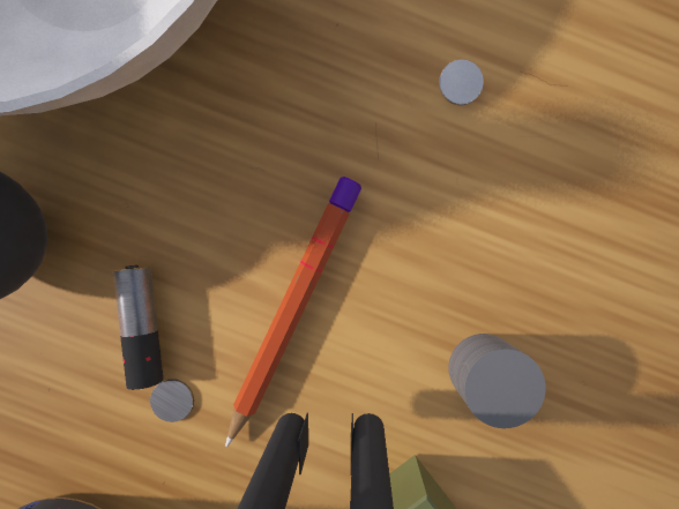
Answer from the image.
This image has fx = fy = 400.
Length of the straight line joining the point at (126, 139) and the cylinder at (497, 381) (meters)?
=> 0.184
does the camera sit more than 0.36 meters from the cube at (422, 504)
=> No.
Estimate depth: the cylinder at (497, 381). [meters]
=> 0.150
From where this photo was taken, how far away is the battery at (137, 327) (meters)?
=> 0.167
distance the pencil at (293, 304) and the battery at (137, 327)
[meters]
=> 0.064
